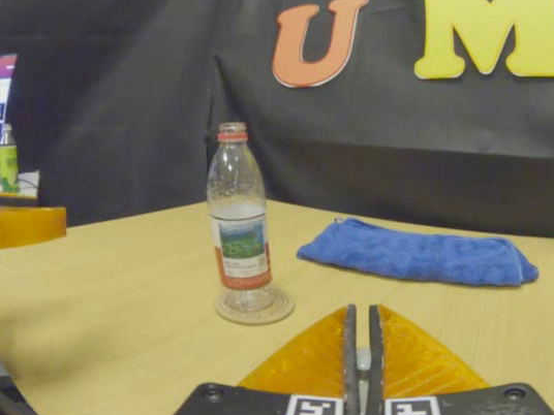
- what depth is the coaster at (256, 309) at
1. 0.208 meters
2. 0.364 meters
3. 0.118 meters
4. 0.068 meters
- 2. 0.364 meters
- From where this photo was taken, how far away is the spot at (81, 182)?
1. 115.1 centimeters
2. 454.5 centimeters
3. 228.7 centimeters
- 1. 115.1 centimeters
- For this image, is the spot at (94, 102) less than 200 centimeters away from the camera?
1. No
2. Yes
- 2. Yes
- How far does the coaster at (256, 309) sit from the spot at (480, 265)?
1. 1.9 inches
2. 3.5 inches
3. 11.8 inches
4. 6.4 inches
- 3. 11.8 inches
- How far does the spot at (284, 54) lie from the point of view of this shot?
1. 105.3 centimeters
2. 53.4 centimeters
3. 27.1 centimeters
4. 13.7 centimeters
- 1. 105.3 centimeters
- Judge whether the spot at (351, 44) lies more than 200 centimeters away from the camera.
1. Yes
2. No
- 2. No
